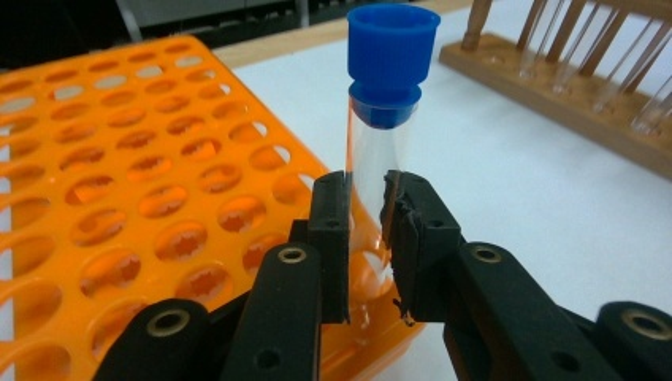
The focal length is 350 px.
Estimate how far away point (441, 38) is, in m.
0.36
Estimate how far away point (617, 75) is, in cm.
30.3
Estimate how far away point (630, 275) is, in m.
0.16
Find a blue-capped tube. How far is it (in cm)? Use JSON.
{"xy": [376, 64], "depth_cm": 5.3}
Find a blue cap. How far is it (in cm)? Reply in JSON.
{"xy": [401, 48], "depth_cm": 5.0}
